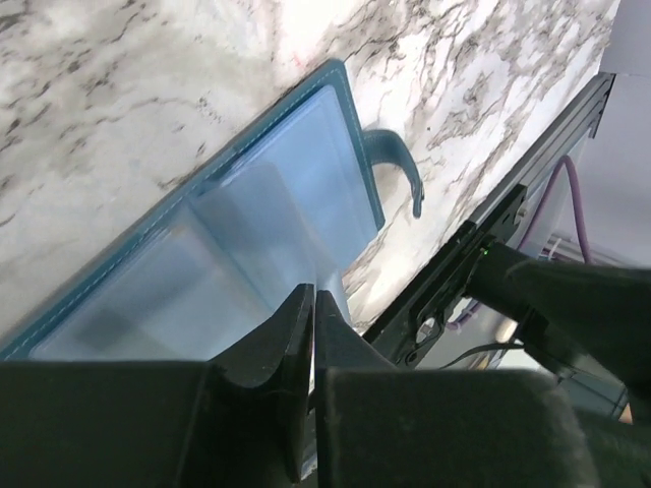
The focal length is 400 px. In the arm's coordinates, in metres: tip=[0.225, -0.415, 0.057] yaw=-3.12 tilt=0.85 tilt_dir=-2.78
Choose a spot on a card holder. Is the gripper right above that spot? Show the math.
Card holder: at (281, 210)
Where the gripper would land: (255, 262)
Error right in the picture ≈ 0.015 m
Error up in the picture ≈ 0.019 m
Picture right, in the arm's axes = (cos(yaw), sin(yaw)) = (cos(-3.12), sin(-3.12)) = (-1.000, -0.022)
Picture up, in the arm's axes = (-sin(yaw), cos(yaw)) = (0.022, -1.000)
Move = error right * picture right + error up * picture up = 0.015 * (-1.000, -0.022) + 0.019 * (0.022, -1.000) = (-0.015, -0.019) m
New position = tip + move = (0.225, -0.415) + (-0.015, -0.019) = (0.210, -0.434) m
Distance to move = sqrt((-0.015)^2 + (-0.019)^2) = 0.024 m
Lined up (within 0.02 m)? 0.024 >= 0.02, so no
